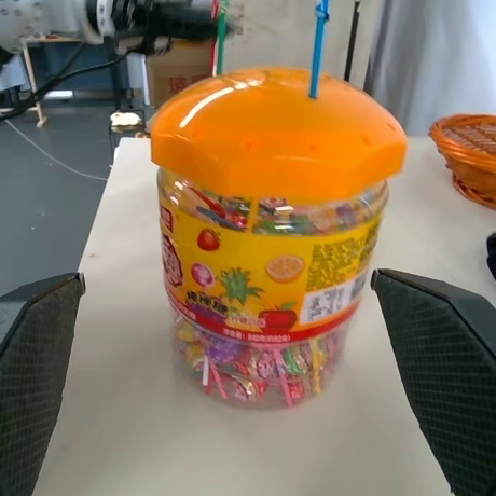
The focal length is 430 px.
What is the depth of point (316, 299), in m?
0.225
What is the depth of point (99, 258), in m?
0.426
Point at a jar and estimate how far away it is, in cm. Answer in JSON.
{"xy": [274, 188], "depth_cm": 18.8}
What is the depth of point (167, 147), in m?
0.212
